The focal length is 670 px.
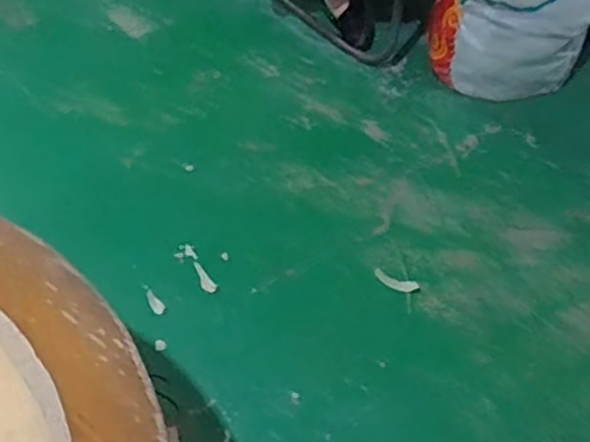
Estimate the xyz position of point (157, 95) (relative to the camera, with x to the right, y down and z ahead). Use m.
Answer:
(-0.259, -0.236, 1.274)

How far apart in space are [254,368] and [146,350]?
15.6cm

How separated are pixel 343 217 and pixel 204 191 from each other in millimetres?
243

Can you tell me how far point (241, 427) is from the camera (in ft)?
2.89

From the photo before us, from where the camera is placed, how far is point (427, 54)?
140.8 centimetres

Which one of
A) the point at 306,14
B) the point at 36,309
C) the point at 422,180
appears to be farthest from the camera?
the point at 306,14

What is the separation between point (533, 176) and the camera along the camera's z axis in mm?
1240

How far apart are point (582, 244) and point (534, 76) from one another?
14.87 inches

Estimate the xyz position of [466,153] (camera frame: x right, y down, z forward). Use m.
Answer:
(0.321, -0.127, 1.269)

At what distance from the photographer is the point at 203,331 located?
3.197 feet

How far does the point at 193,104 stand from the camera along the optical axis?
1275 millimetres

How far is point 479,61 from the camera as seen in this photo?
1.33 meters

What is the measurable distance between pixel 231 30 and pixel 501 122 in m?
0.60

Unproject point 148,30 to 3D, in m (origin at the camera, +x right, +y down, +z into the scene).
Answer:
(-0.297, -0.385, 1.365)

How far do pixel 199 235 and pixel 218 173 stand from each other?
141 mm

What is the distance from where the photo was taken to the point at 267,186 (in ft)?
3.82

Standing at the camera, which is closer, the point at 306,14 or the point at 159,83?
the point at 159,83

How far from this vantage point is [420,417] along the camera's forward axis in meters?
0.92

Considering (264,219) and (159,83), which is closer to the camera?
(264,219)

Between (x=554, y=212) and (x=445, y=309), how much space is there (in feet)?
1.01

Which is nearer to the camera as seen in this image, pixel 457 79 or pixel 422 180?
pixel 422 180

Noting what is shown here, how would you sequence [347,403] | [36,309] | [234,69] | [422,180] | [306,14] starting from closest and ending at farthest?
[36,309] → [347,403] → [422,180] → [234,69] → [306,14]

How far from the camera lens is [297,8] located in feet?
4.95
